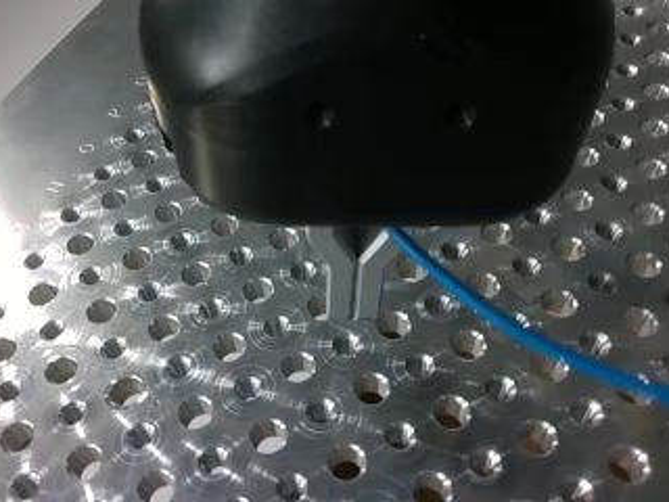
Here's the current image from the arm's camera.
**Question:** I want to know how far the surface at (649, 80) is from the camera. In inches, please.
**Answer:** 9 in

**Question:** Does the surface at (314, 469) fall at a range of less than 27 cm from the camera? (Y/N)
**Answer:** Y

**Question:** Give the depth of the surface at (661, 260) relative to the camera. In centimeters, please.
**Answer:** 18 cm

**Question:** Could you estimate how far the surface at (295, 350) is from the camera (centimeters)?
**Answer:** 17 cm

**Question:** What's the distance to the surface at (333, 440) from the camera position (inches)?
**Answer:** 6 in

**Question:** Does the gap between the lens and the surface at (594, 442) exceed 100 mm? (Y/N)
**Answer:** Y

